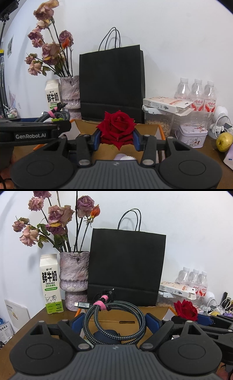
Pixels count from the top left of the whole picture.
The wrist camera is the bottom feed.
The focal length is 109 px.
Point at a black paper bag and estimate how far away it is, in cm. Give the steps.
Location: (126, 266)
Edges: (89, 264), (162, 271)
Apparent size = √((162 − 89)² + (271 − 264)²) = 73 px
Actual size ≈ 24.9 cm
Distance from the camera = focal length × actual size / apparent size = 109 × 24.9 / 73 = 37.2 cm
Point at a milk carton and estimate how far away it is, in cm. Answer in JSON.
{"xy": [50, 284], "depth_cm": 35.0}
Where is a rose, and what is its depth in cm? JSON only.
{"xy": [185, 310], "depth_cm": 15.5}
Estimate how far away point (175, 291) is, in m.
0.346
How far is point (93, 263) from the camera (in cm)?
35.9
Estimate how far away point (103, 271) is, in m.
0.365
